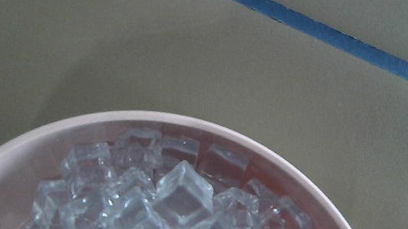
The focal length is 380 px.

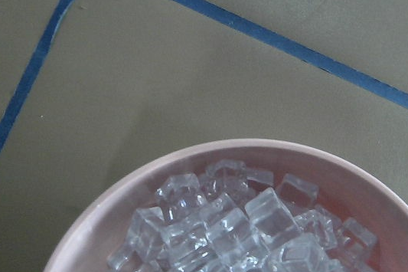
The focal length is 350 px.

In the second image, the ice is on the right.
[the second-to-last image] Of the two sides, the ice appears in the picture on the left.
